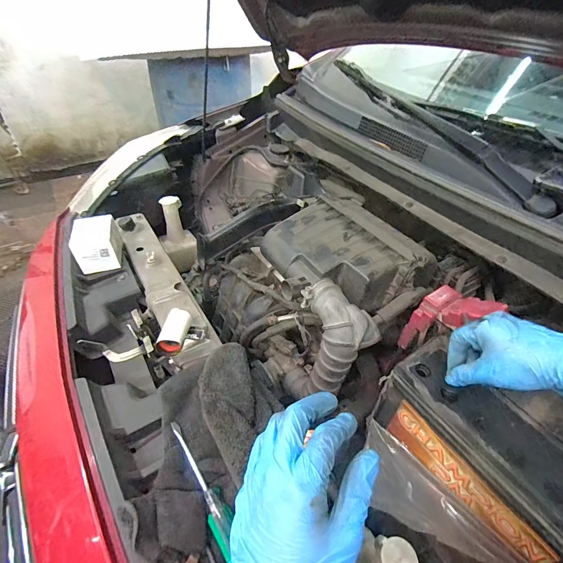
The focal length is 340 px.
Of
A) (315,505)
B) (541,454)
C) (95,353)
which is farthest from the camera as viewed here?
(95,353)

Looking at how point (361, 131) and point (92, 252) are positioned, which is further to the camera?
point (361, 131)

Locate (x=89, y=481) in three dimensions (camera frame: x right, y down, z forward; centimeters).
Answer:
(-20.9, 21.7, 37.1)

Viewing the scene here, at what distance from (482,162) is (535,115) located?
0.685ft

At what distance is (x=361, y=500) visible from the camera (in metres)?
0.244

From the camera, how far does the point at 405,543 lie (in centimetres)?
34.4

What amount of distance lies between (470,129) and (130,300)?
2.416ft

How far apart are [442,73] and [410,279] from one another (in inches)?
41.70

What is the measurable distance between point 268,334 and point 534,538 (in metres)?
0.451

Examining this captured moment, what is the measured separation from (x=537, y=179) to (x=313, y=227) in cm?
35.5

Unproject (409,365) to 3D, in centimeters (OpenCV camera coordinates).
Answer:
(16.6, 10.9, 44.3)

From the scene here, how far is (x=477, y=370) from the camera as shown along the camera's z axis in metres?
0.383

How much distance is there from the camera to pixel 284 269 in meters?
0.616

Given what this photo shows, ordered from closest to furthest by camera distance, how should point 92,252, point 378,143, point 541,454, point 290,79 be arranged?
point 541,454 < point 92,252 < point 378,143 < point 290,79

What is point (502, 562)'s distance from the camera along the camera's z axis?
0.378 meters

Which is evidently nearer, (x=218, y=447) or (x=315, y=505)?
(x=315, y=505)

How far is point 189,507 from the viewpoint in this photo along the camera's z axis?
35.3cm

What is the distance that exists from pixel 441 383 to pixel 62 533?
66.5cm

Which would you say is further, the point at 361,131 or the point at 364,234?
the point at 361,131

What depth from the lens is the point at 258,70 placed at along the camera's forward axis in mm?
2543

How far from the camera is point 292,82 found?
106.1cm

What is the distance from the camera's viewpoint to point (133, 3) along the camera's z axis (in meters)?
2.009

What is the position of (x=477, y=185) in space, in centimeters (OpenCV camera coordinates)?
(33.6, -16.5, 58.7)
